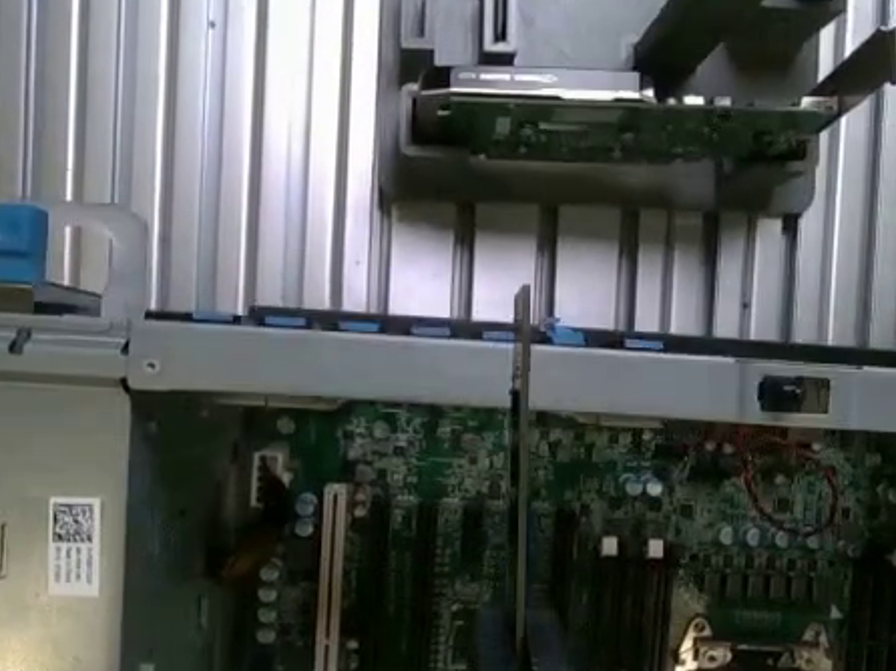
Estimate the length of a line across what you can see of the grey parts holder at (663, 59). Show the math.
Actual size ≈ 20.6 cm
Edge pixels: (383, 50), (816, 64)
Apparent size = √((816 - 383)² + (64 - 50)²) = 433 px
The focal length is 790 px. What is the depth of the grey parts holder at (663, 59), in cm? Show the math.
Depth = focal length · actual size / apparent size = 790 · 20.6 / 433 = 37.6 cm
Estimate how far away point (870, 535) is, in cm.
36.9
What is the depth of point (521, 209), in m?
0.375
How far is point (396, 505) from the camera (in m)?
0.356
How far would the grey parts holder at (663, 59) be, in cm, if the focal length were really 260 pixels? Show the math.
Depth = focal length · actual size / apparent size = 260 · 20.6 / 433 = 12.4 cm
